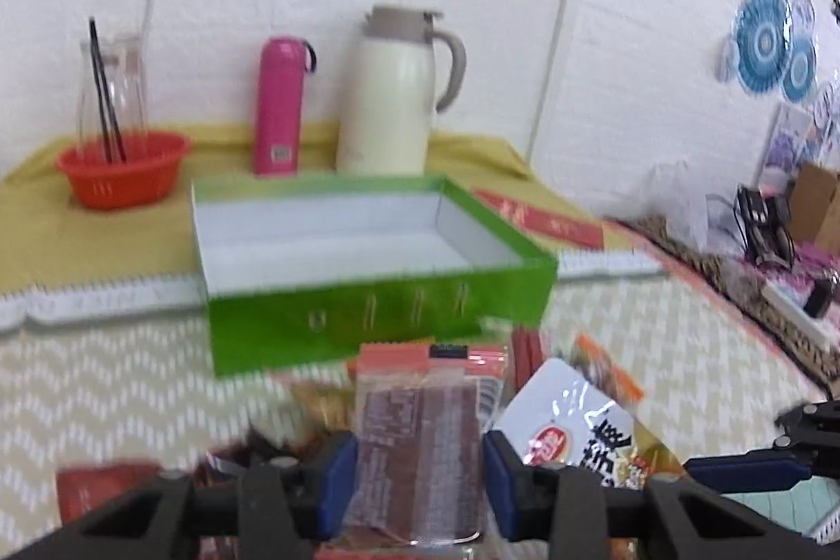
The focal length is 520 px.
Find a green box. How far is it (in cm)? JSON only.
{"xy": [380, 321], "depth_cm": 36.7}
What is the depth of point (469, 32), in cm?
75.2
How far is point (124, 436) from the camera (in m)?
0.274
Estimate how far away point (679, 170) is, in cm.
109.1
